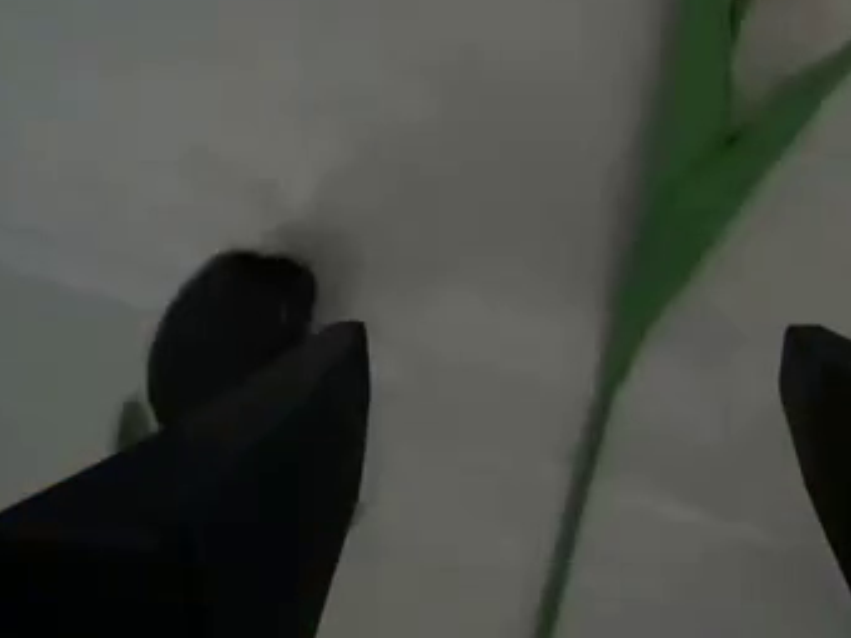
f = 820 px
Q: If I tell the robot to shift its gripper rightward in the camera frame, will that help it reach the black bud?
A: No.
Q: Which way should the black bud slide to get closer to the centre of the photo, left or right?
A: Right.
